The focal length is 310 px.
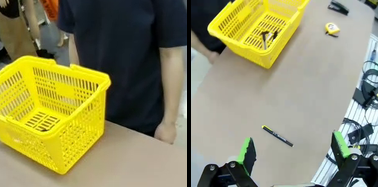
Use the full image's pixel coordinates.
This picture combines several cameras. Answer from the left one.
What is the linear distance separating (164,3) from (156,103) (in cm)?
35.8

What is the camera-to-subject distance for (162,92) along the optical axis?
1042 millimetres

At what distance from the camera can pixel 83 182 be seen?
2.495 feet

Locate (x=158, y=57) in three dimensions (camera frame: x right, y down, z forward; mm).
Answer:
(210, -116, 962)

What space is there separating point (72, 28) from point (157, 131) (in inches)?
17.71

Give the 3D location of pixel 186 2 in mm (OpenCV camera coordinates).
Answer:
(1336, -1281, 4080)

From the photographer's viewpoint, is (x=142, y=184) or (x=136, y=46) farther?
(x=136, y=46)

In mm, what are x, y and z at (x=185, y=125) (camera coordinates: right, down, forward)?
(685, 217, 2186)

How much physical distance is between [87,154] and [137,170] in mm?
154

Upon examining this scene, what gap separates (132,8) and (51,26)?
3158mm

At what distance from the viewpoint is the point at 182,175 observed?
0.728m

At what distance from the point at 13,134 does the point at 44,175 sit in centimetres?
14.2

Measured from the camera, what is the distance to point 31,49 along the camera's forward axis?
2476mm

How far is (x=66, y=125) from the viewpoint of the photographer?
682 mm

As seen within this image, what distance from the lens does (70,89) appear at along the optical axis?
89.7cm

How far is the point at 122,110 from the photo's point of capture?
1.036 meters

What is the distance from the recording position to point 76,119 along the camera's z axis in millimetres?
715

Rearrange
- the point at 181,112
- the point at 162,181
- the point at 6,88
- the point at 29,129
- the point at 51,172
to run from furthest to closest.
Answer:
the point at 181,112 > the point at 6,88 > the point at 51,172 > the point at 162,181 > the point at 29,129

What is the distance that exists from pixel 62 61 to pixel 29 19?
0.595 metres

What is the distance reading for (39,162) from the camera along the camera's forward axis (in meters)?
0.798

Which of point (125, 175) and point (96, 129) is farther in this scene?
point (96, 129)

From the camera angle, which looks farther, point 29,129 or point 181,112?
point 181,112

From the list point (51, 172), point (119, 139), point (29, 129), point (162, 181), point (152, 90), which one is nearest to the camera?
point (29, 129)
